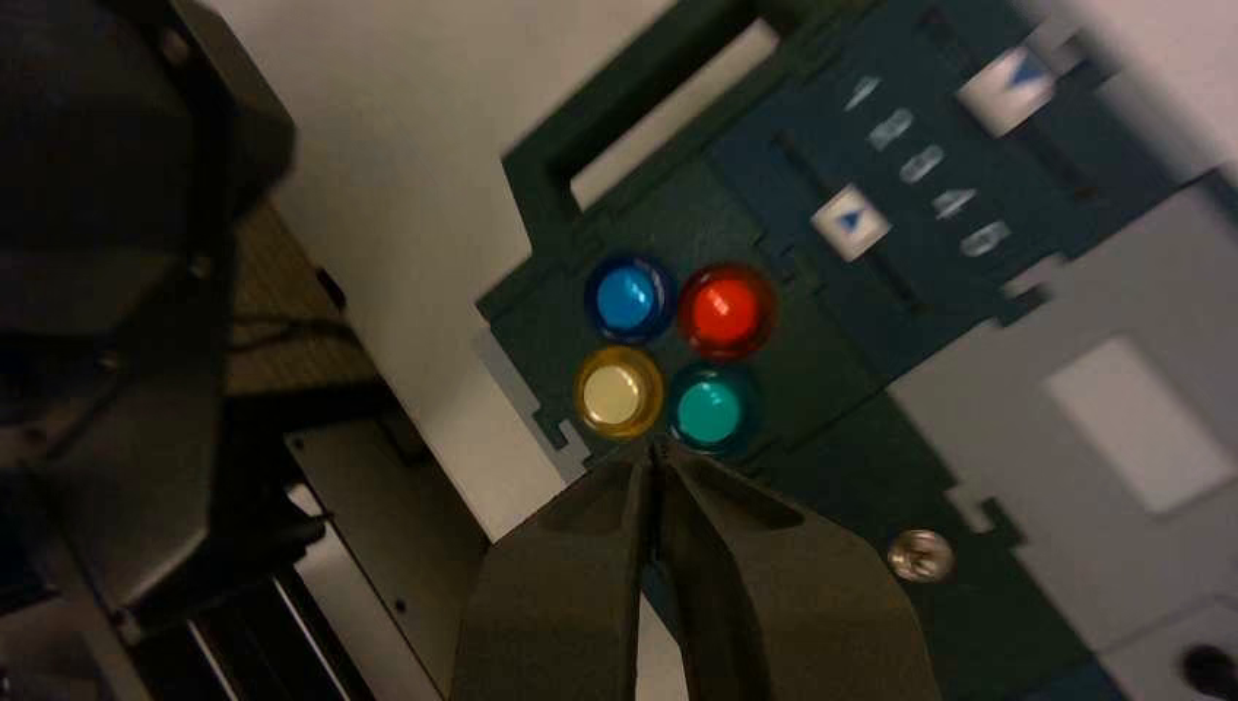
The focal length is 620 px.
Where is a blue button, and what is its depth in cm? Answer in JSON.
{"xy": [625, 291], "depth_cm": 21.3}
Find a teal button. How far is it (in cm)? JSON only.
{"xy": [711, 409], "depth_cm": 20.3}
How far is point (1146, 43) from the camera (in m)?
0.176
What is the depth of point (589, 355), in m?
0.228
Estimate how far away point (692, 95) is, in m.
0.245
